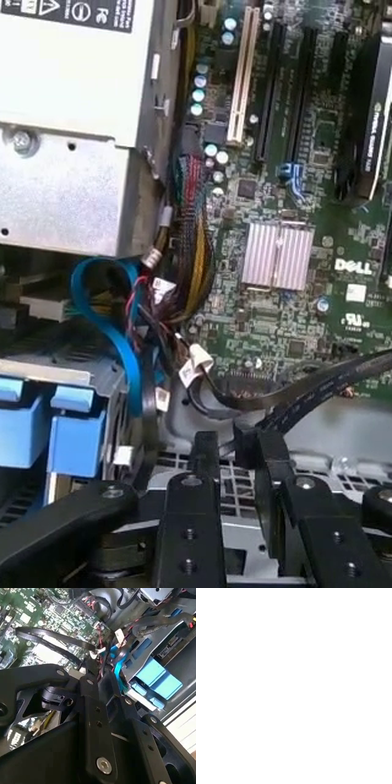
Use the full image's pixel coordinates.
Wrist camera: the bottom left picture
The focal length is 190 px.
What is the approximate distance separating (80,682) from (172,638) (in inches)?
5.37

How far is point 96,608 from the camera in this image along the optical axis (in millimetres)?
303

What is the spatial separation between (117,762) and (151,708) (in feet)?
0.551

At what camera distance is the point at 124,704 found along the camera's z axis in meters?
0.118

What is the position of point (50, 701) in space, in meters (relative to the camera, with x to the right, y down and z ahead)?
(-0.026, 0.009, 0.103)

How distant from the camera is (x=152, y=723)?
0.112 metres

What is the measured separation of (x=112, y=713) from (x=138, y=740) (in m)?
0.037

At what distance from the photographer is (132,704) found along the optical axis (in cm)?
12.1

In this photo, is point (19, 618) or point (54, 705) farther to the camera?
point (19, 618)

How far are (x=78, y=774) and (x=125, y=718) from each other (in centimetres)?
4.8

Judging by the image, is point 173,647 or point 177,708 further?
point 177,708

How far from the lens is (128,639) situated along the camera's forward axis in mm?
226

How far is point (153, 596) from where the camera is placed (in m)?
0.227

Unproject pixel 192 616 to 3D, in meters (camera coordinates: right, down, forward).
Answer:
(0.090, -0.067, 0.183)

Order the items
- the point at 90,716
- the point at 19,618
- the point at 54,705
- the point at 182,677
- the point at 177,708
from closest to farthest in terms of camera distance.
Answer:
the point at 90,716 < the point at 54,705 < the point at 177,708 < the point at 182,677 < the point at 19,618

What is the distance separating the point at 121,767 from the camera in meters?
0.076

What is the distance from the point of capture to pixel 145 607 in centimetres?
31.7

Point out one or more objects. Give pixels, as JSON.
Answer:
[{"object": "blue flat wire", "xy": [117, 665]}]
